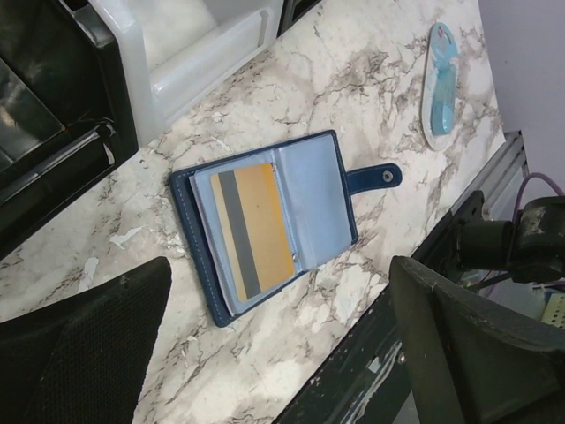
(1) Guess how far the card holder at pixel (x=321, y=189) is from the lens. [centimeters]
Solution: 30.8
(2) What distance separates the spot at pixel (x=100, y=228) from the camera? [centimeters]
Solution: 20.6
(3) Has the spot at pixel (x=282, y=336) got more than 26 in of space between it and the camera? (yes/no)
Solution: no
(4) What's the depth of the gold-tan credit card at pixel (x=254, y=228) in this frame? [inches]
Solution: 10.3
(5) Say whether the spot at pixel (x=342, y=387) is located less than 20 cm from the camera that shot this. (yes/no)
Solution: no
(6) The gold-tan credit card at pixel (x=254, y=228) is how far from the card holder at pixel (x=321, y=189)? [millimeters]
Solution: 75
